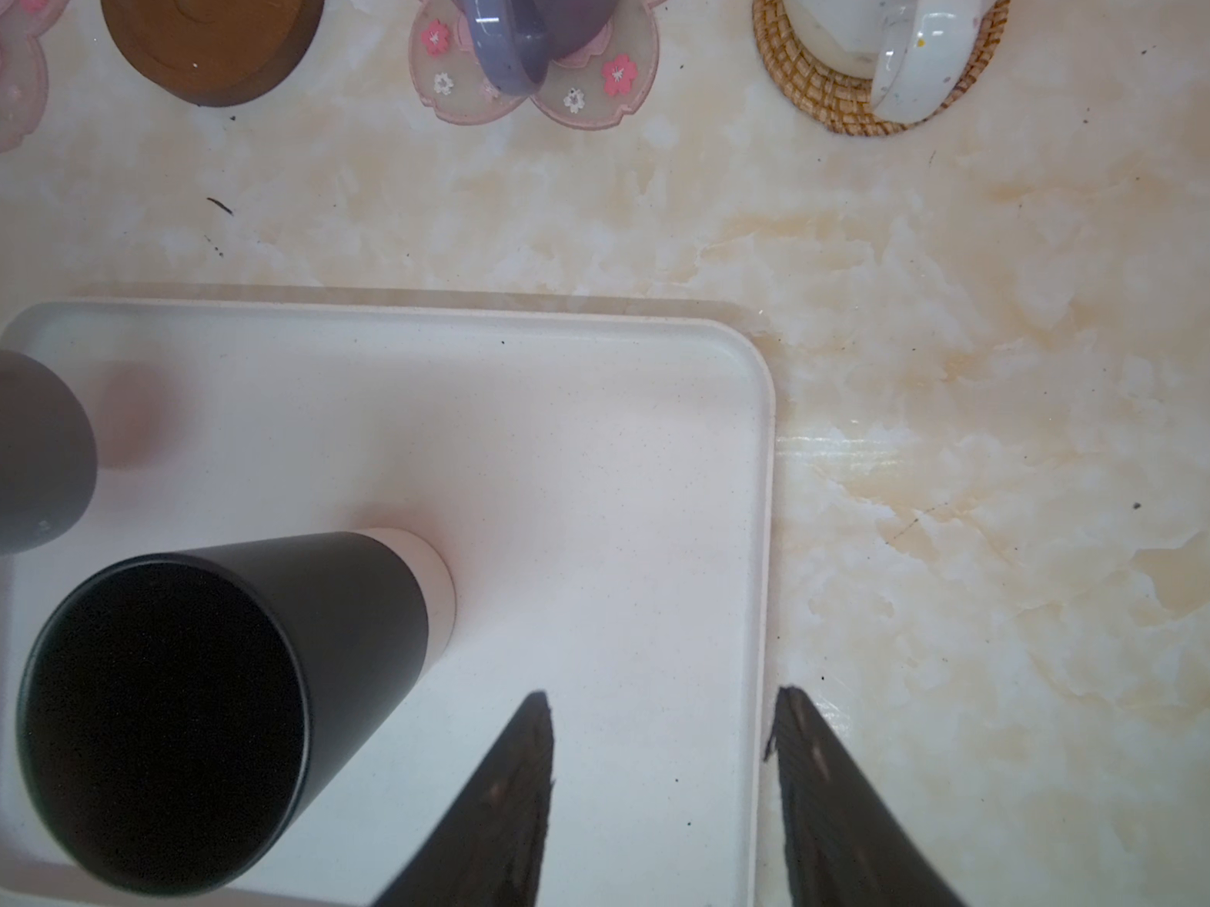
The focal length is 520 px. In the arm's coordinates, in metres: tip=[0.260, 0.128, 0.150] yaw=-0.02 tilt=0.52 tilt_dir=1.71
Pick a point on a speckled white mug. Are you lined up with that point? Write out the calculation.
Speckled white mug: pixel (894, 33)
Where the gripper would land: (688, 568)
Offset right in the image ≈ 0.068 m
Offset up in the image ≈ 0.170 m
Image right, in the arm's axes = (cos(yaw), sin(yaw)) = (cos(-0.02), sin(-0.02)) = (1.000, -0.020)
Image up, in the arm's axes = (-sin(yaw), cos(yaw)) = (0.020, 1.000)
Move = offset right × image right + offset up × image up = 0.068 × (1.000, -0.020) + 0.170 × (0.020, 1.000) = (0.071, 0.169) m
Goal = tip + move = (0.260, 0.128) + (0.071, 0.169) = (0.331, 0.297) m
Length of the move = √(0.071² + 0.169²) = 0.183 m
Lined up (within 0.02 m)? 0.183 ≥ 0.02, so no
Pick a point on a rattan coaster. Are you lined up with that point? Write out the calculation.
Rattan coaster: pixel (832, 97)
Where the gripper would land: (688, 568)
Offset right in the image ≈ 0.063 m
Offset up in the image ≈ 0.192 m
Image right, in the arm's axes = (cos(yaw), sin(yaw)) = (cos(-0.02), sin(-0.02)) = (1.000, -0.020)
Image up, in the arm's axes = (-sin(yaw), cos(yaw)) = (0.020, 1.000)
Move = offset right × image right + offset up × image up = 0.063 × (1.000, -0.020) + 0.192 × (0.020, 1.000) = (0.067, 0.191) m
Goal = tip + move = (0.260, 0.128) + (0.067, 0.191) = (0.327, 0.319) m
Length of the move = √(0.067² + 0.191²) = 0.202 m
Lined up (within 0.02 m)? 0.202 ≥ 0.02, so no
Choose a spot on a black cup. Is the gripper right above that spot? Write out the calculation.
Black cup: pixel (195, 741)
Where the gripper would land: (688, 568)
Offset right in the image ≈ -0.165 m
Offset up in the image ≈ -0.045 m
Image right, in the arm's axes = (cos(yaw), sin(yaw)) = (cos(-0.02), sin(-0.02)) = (1.000, -0.020)
Image up, in the arm's axes = (-sin(yaw), cos(yaw)) = (0.020, 1.000)
Move = offset right × image right + offset up × image up = -0.165 × (1.000, -0.020) + (-0.045) × (0.020, 1.000) = (-0.166, -0.042) m
Goal = tip + move = (0.260, 0.128) + (-0.166, -0.042) = (0.094, 0.086) m
Length of the move = √((-0.166)² + (-0.042)²) = 0.171 m
Lined up (within 0.02 m)? 0.171 ≥ 0.02, so no
